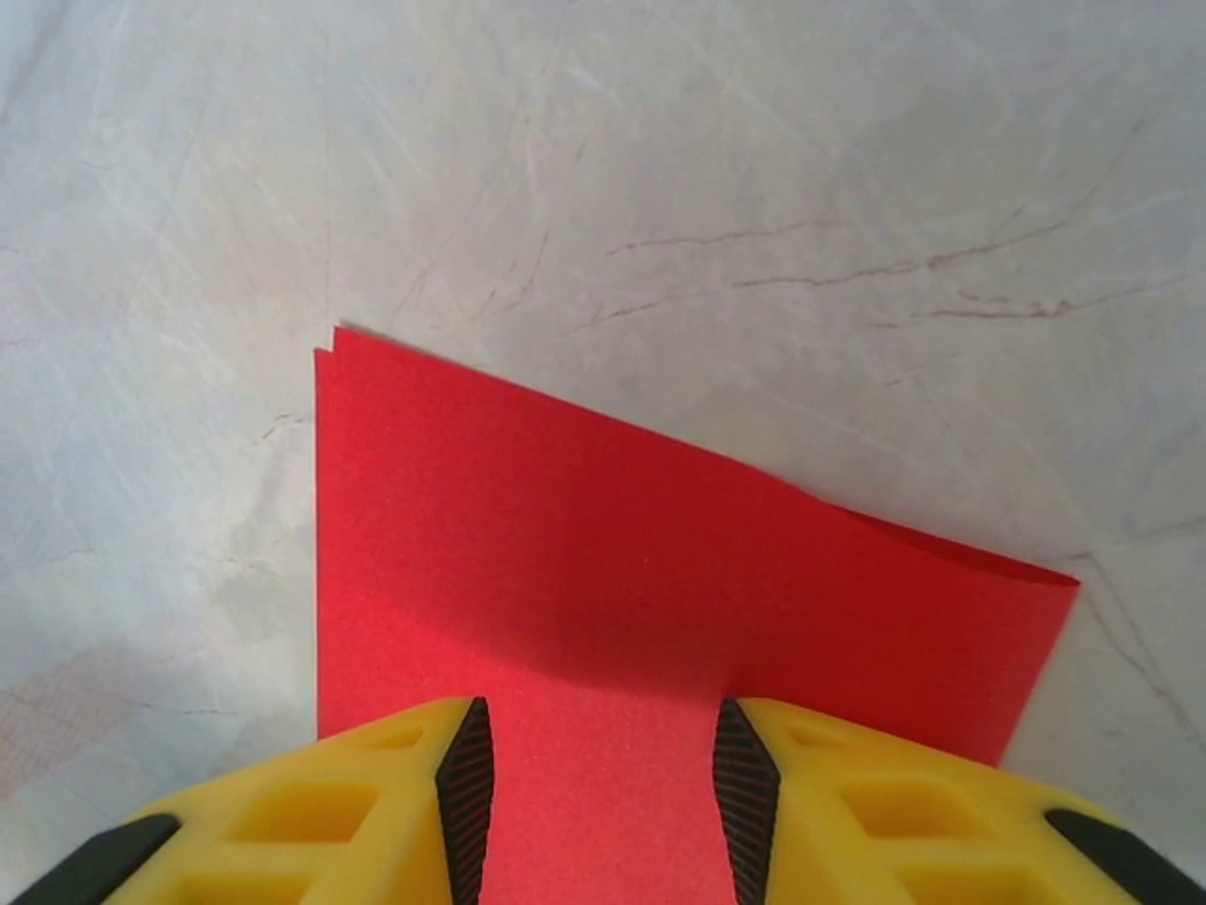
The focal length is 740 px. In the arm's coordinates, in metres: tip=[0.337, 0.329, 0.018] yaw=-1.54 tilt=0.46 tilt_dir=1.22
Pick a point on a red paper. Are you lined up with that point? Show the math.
Red paper: at (537, 555)
Where the gripper would land: (628, 702)
Gap right in the image: about -0.012 m
Gap up in the image: about 0.019 m
Image right, in the arm's axes = (cos(yaw), sin(yaw)) = (cos(-1.54), sin(-1.54)) = (0.031, -1.000)
Image up, in the arm's axes = (-sin(yaw), cos(yaw)) = (1.000, 0.031)
Move = gap right * image right + gap up * image up = -0.012 * (0.031, -1.000) + 0.019 * (1.000, 0.031) = (0.019, 0.013) m
New position = tip + move = (0.337, 0.329) + (0.019, 0.013) = (0.356, 0.342) m
Length of the move = sqrt(0.019^2 + 0.013^2) = 0.023 m
Lined up (within 0.02 m)? 0.023 >= 0.02, so no
